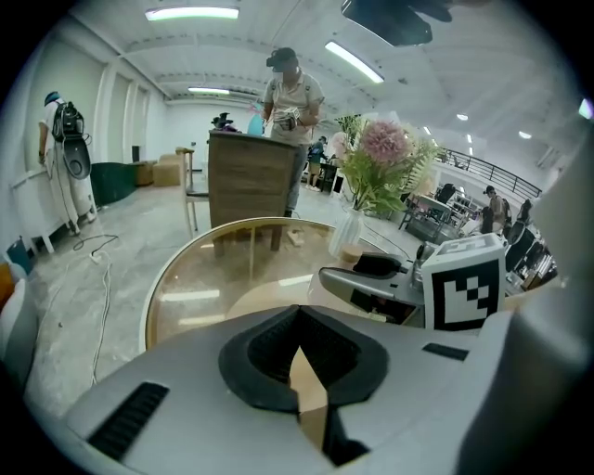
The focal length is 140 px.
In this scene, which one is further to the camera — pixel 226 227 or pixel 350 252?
pixel 226 227

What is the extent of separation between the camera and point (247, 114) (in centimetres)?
354.8

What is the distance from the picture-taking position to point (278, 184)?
2.633 ft

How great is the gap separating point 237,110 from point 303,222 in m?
5.301

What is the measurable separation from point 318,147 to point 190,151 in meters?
3.418

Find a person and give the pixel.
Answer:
(292, 93)

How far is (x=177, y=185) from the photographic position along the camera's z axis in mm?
2254

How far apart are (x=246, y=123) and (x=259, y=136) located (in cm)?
467.5

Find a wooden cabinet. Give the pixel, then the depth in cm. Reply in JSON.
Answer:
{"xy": [251, 182], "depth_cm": 72.4}

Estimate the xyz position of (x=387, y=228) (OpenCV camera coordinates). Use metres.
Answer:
(1.589, -0.123, 2.241)

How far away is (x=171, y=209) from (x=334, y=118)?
5204mm

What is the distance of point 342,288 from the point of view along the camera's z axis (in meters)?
0.146

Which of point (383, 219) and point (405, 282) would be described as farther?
point (383, 219)

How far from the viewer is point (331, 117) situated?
3837 mm

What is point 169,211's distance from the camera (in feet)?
4.215

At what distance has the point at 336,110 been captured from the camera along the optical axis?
3514mm

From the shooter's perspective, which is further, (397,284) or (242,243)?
(242,243)

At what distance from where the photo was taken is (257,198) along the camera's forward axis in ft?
2.576

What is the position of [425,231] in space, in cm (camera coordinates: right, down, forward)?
(243.6, -7.9, 212.9)
